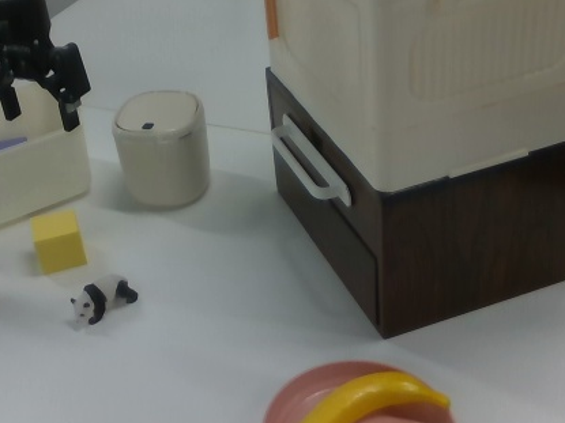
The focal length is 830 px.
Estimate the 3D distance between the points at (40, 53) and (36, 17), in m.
0.041
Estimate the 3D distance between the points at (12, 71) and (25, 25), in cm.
7.9
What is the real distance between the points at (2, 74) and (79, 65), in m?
0.100
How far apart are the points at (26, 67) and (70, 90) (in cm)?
5.6
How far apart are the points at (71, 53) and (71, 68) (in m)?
0.016
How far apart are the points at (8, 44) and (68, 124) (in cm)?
11.5
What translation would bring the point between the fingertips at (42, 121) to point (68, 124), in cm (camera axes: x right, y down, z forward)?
3.6, 0.5, -3.5
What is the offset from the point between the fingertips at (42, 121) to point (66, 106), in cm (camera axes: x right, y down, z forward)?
3.5, -1.4, -4.6
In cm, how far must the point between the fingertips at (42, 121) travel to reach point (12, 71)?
7.2
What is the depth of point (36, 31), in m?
0.896
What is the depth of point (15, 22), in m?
0.880
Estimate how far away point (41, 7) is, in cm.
89.8
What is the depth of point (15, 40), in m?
0.890
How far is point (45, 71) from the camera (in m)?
0.930
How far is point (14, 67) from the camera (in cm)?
94.1
